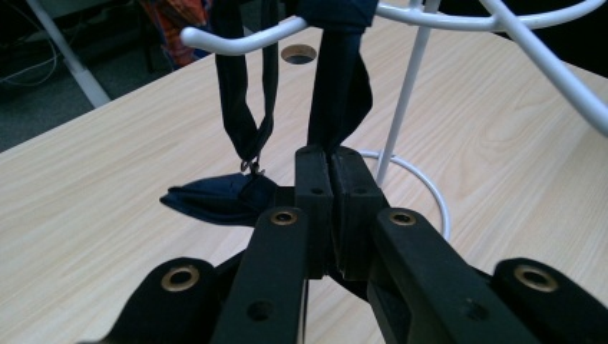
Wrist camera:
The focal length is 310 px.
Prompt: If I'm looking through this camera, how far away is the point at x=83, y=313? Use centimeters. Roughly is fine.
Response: 23 cm

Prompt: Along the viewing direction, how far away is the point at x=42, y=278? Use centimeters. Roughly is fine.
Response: 24 cm

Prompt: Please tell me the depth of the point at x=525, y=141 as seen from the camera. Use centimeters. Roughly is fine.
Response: 33 cm

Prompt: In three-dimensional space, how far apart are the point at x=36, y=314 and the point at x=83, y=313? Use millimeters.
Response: 34 mm

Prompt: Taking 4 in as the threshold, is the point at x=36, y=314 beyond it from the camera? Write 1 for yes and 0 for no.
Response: 1

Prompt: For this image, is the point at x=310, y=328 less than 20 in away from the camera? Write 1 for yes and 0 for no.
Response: 1

